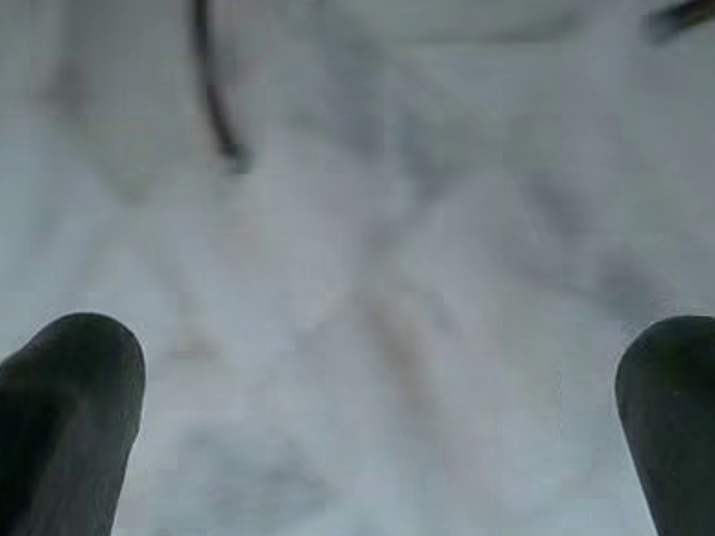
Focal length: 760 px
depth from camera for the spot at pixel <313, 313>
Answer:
0.789 metres
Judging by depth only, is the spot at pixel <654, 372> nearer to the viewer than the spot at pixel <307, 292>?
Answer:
yes
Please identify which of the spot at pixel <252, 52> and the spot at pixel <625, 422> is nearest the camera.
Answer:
the spot at pixel <625, 422>
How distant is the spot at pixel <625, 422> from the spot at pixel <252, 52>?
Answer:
0.825 metres
